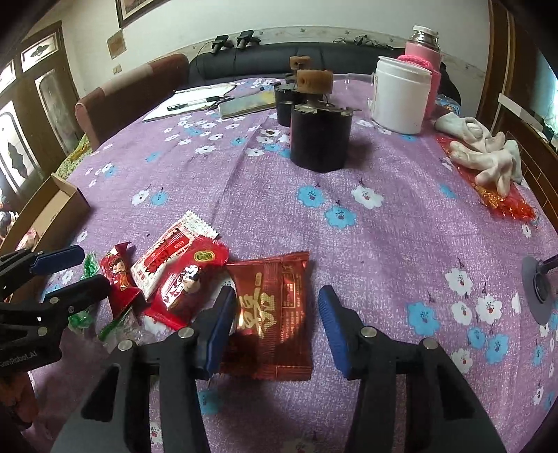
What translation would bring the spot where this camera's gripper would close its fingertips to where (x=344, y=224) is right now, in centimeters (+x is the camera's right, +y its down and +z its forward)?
(4.8, -4.4, 2.3)

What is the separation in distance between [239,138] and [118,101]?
131.2 cm

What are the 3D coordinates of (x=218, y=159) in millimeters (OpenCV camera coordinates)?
(-64, -82, 218)

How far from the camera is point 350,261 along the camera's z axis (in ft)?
0.45

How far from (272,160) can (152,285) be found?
6.19 inches

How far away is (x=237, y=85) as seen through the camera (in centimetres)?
44.6

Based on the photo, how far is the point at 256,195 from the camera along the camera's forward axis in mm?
178

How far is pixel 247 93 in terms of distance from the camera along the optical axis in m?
0.38

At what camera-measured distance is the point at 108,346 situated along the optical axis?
0.318 ft

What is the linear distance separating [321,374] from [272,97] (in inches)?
15.69

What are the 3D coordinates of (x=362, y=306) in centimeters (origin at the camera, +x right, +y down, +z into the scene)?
(5.0, 4.3, 11.6)

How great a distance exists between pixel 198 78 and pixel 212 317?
1635mm

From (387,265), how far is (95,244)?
0.876 ft

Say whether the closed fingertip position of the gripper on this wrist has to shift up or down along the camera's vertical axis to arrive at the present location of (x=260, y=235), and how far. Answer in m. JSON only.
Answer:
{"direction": "up", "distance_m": 0.036}

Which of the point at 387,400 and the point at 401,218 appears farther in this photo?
the point at 401,218

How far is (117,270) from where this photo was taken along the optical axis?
0.415 feet

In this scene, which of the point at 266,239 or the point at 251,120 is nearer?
the point at 266,239

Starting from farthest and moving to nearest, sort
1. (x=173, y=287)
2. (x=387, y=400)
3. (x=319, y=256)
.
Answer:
1. (x=319, y=256)
2. (x=173, y=287)
3. (x=387, y=400)

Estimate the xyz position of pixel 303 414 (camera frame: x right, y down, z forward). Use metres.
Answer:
(0.013, 0.094, 0.082)

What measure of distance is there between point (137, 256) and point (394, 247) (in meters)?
0.20

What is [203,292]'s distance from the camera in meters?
0.12

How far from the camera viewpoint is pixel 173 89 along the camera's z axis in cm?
122.2

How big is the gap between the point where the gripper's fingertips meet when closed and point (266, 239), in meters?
0.04

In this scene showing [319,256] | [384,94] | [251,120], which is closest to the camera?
[319,256]

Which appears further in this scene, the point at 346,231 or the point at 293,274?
the point at 346,231

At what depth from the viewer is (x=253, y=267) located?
0.392ft

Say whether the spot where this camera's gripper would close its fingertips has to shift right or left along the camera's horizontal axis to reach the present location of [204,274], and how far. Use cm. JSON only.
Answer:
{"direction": "left", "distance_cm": 4.5}
